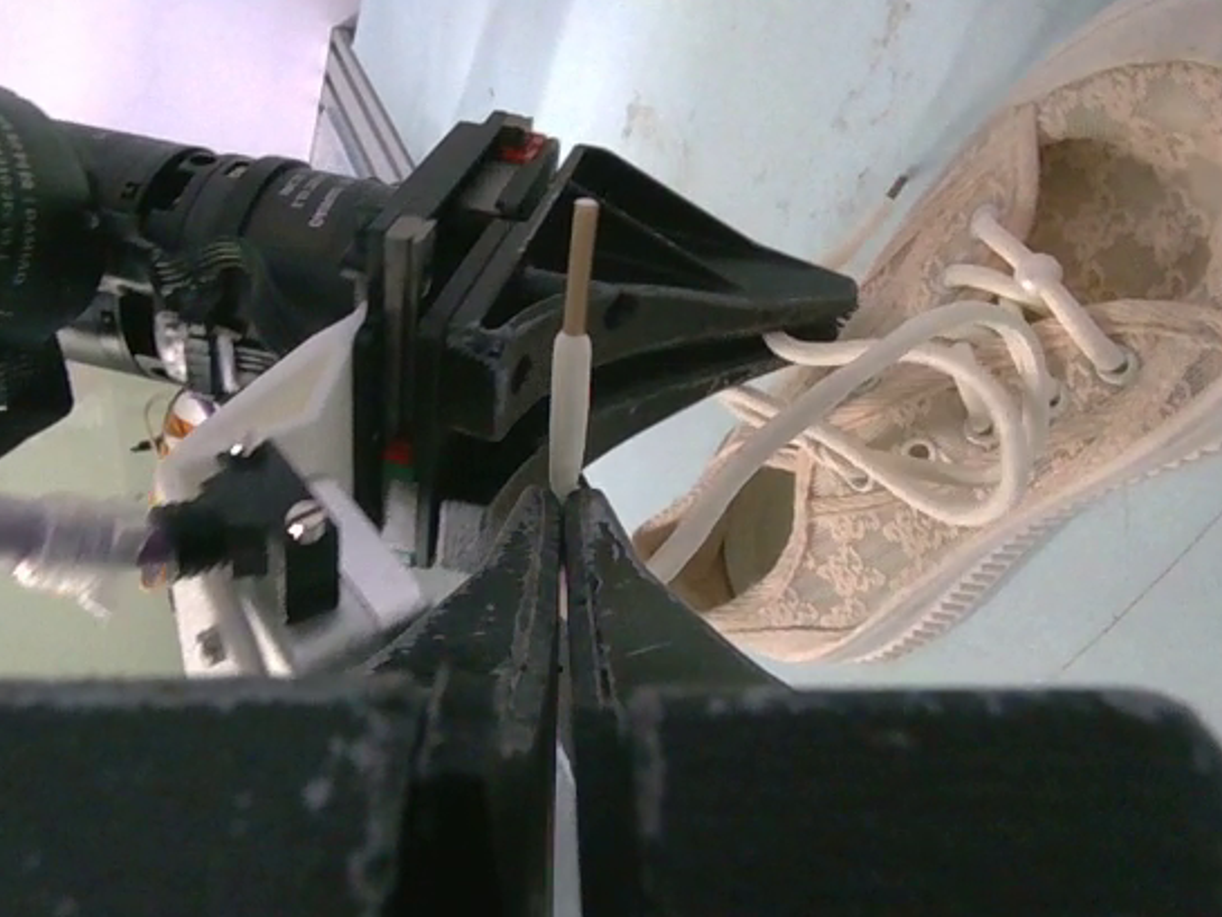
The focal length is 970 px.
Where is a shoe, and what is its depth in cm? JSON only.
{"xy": [1211, 227], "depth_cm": 19.1}
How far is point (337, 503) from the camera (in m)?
0.146
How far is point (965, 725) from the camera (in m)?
0.033
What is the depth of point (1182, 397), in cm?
19.9
